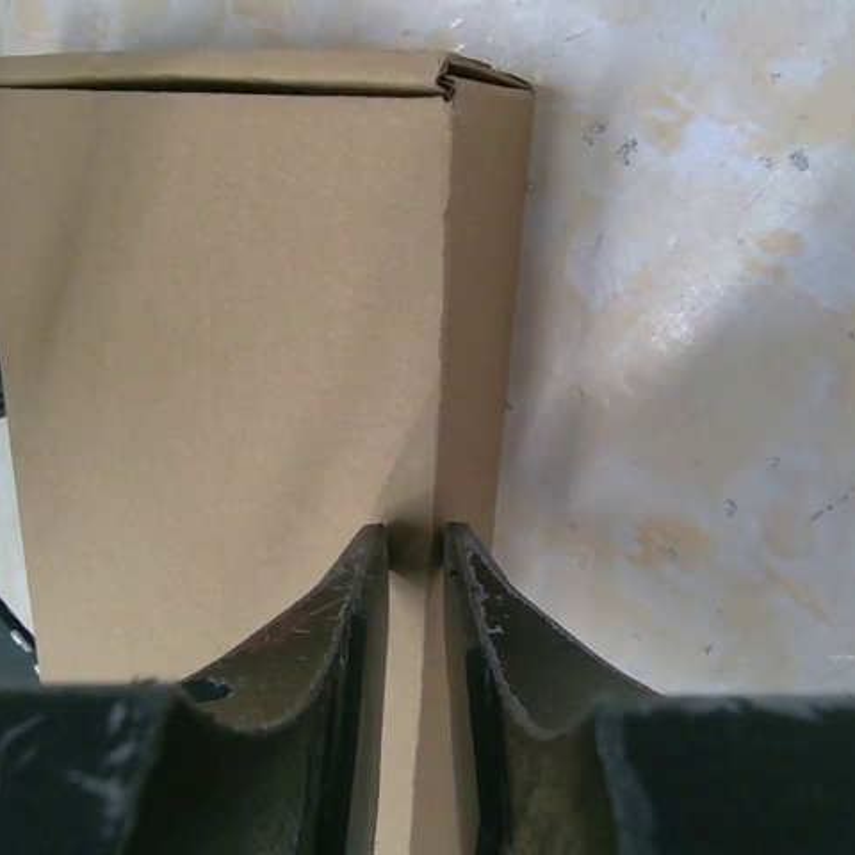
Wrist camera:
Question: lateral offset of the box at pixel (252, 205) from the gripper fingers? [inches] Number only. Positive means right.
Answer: -1.2

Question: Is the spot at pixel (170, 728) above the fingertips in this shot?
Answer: no

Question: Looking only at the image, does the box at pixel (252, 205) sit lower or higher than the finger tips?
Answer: higher

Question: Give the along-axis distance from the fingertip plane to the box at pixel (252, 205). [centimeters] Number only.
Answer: 4.4

